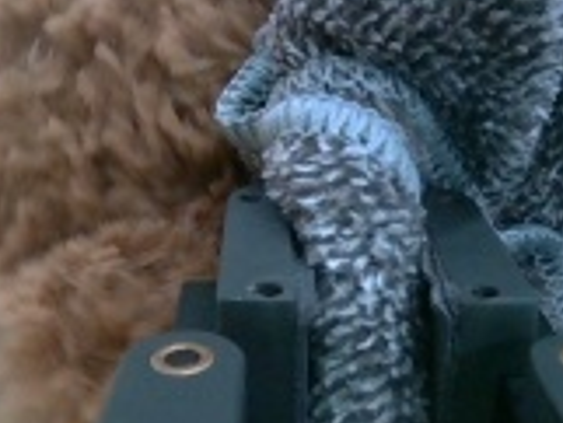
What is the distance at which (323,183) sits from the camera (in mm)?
97

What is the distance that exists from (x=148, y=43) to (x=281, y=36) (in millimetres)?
36

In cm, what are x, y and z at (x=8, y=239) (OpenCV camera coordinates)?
(-5.2, 0.5, 14.6)

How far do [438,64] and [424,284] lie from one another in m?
0.031

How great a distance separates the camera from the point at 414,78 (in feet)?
0.346

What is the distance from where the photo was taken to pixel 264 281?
86 mm

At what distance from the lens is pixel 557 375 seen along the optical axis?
0.241 ft

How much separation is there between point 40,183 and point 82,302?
29 mm

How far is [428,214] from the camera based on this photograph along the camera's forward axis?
10.1 cm

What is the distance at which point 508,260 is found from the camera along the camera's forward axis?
0.090m

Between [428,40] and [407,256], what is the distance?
0.099ft

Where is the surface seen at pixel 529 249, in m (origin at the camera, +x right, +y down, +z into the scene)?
(0.036, 0.006, 0.110)

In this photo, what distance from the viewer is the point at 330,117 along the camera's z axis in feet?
0.332

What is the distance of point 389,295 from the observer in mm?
90

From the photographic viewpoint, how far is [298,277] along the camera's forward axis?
89 millimetres

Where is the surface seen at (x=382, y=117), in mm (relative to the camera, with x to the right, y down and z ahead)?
(14, -13, 103)

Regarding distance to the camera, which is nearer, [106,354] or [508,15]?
[508,15]

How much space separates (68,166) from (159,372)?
78 mm

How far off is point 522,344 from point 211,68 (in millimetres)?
80
